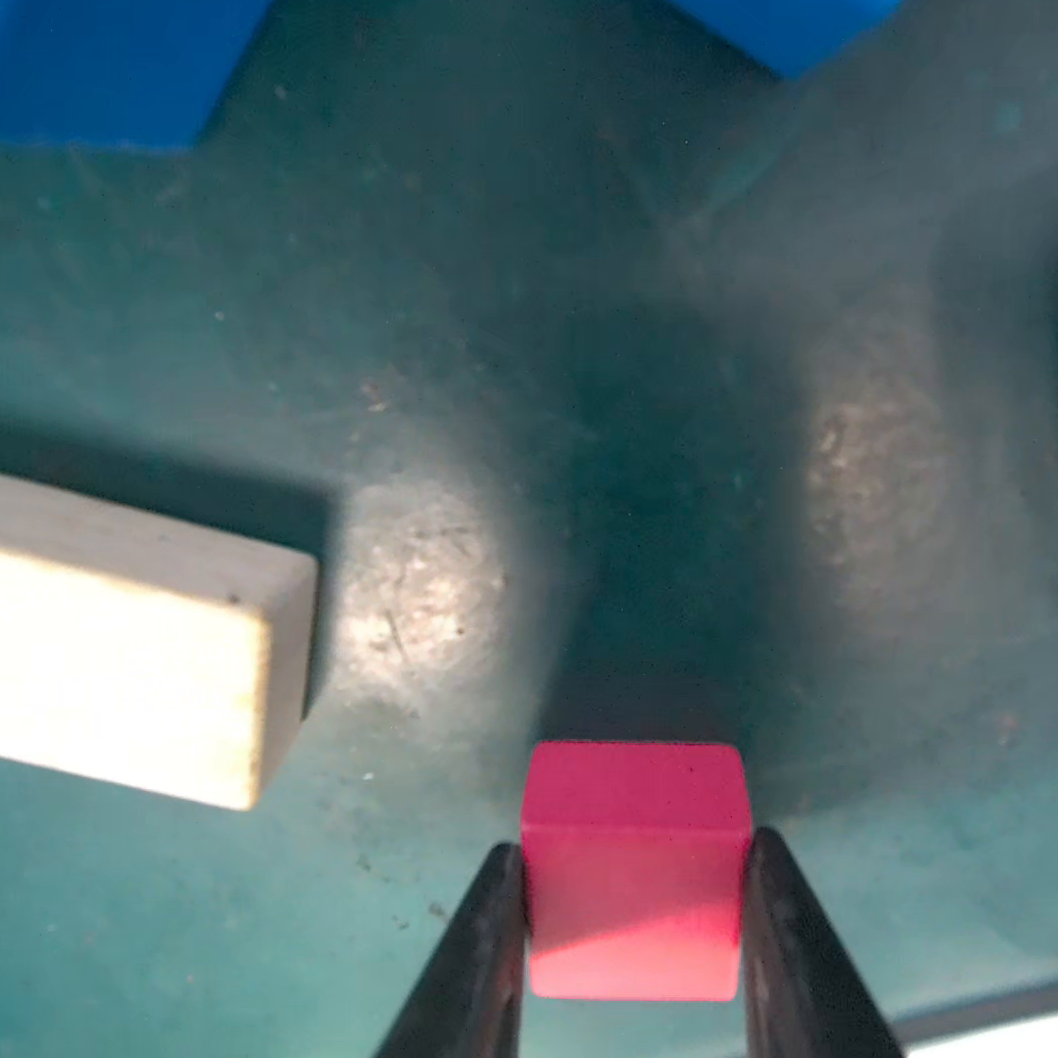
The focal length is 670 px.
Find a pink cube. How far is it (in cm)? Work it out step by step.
Location: (632, 811)
Endpoints: (525, 870), (743, 873)
Span in pixels = sqrt((743 - 525)^2 + (873 - 870)^2) = 218 px
True span: about 2.8 cm
Distance from the camera = focal length * true span / span in pixels = 670 * 2.8 / 218 = 8.6 cm
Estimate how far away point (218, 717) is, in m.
0.080
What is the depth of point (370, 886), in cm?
11.2
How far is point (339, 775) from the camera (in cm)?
10.3
